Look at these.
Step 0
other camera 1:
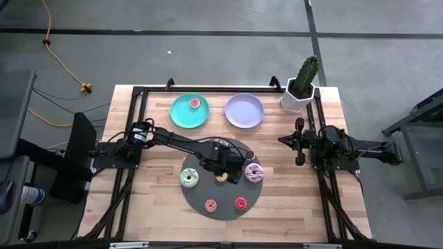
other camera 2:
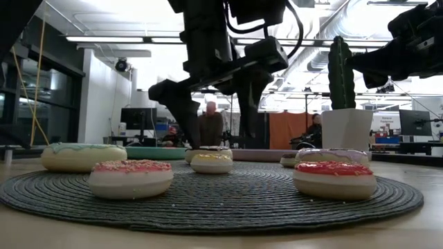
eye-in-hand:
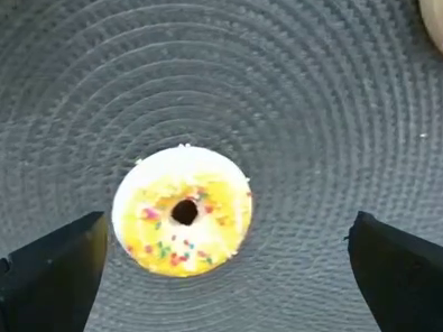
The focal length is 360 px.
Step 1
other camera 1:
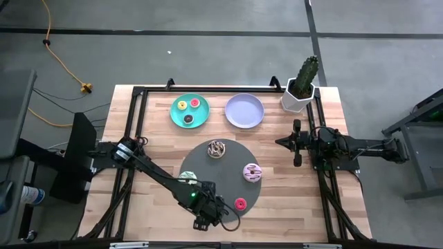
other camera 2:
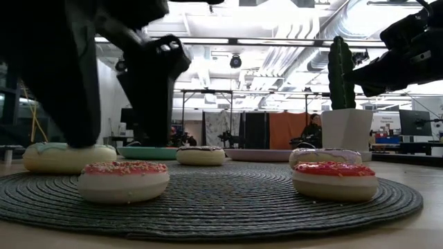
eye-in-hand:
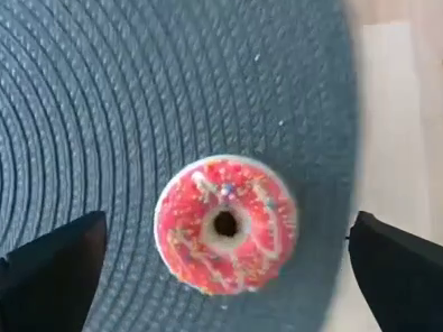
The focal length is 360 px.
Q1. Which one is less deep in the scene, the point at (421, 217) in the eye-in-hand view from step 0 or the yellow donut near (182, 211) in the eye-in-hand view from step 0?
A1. The yellow donut near (182, 211) in the eye-in-hand view from step 0

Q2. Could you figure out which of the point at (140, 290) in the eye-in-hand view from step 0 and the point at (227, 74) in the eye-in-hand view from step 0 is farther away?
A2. The point at (140, 290) in the eye-in-hand view from step 0

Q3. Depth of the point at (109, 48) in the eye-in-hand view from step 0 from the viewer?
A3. Roughly 0.117 m

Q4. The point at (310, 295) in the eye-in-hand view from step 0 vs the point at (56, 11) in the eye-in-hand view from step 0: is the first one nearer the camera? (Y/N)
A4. N

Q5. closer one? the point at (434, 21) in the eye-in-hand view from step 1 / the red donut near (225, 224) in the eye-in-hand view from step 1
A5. The red donut near (225, 224) in the eye-in-hand view from step 1

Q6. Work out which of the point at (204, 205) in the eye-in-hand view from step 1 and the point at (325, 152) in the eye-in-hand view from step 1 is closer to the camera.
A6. The point at (204, 205) in the eye-in-hand view from step 1

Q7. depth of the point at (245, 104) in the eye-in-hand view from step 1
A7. Roughly 0.138 m

